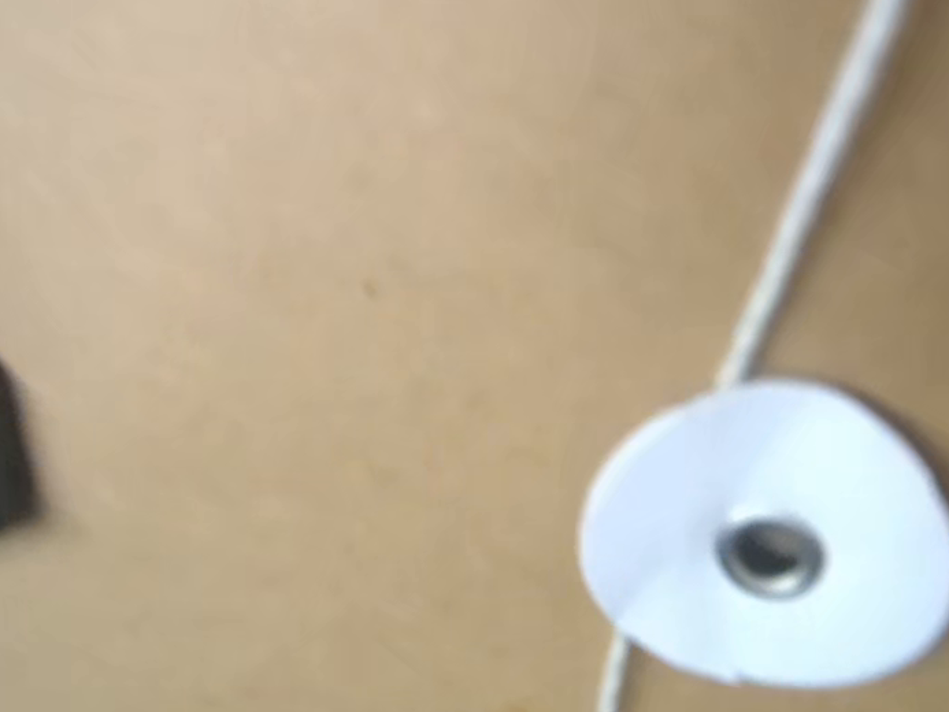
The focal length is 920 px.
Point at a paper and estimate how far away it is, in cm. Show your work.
Pixel: (767, 523)
Endpoints: (773, 381), (773, 683)
Apparent size = 683 - 381 = 302 px
Physical size ~ 2.1 cm
Depth = focal length * physical size / apparent size = 920 * 2.1 / 302 = 6.4 cm
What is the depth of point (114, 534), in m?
0.095
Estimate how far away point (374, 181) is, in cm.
6.7
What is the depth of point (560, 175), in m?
0.062
